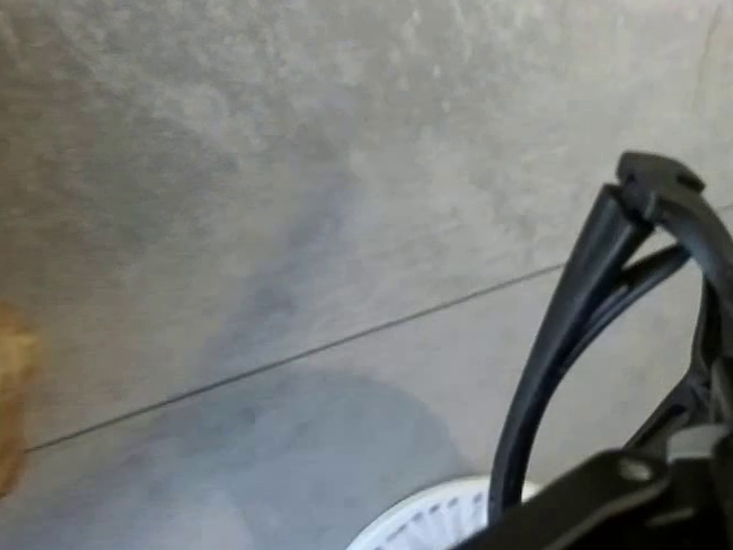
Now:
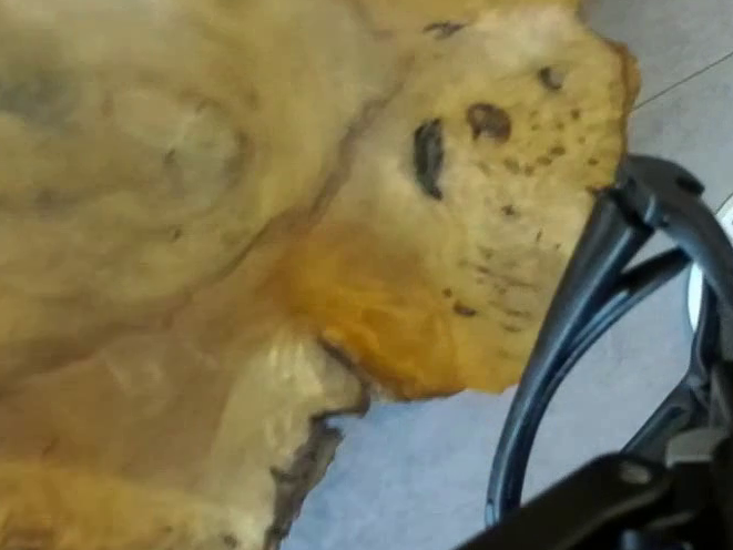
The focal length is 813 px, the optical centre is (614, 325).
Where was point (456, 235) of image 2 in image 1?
out of view
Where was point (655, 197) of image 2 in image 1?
moved
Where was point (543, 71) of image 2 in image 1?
out of view
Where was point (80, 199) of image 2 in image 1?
out of view
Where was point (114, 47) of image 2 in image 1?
out of view
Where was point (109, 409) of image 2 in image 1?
out of view
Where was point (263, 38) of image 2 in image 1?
out of view
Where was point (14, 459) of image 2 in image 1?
out of view
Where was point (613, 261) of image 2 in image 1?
moved
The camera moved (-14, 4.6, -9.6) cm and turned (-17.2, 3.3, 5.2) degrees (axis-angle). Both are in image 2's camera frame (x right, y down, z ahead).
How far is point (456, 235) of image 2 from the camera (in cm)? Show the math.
In image 1: out of view, so can't triangulate
Estimated depth ≈ 26.8 cm
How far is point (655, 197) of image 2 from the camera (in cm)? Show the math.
In image 1: it moved, so can't triangulate
Estimated depth ≈ 16.1 cm
